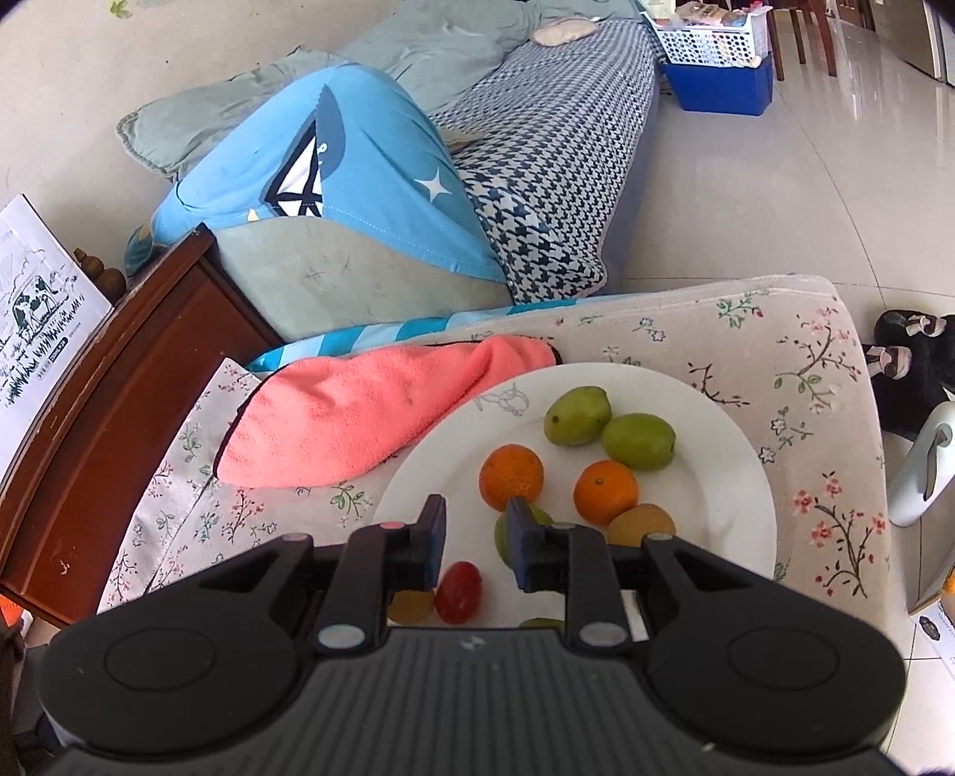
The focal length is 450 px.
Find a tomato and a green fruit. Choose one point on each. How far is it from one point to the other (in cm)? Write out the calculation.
Tomato: at (459, 591), depth ~ 18.6 cm
Green fruit: at (578, 416), depth ~ 21.5 cm
Difference across the image ~ 9.7 cm
Depth difference = 21.5 - 18.6 = 2.9 cm
Total distance = sqrt(difference across the image**2 + depth difference**2) = sqrt(9.7**2 + 2.9**2) = 10.1 cm
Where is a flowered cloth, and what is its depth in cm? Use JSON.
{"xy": [770, 348], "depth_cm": 21.4}
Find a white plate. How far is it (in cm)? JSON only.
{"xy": [714, 489], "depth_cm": 17.7}
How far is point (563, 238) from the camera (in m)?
0.448
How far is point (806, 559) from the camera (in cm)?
14.4
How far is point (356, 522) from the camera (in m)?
0.271
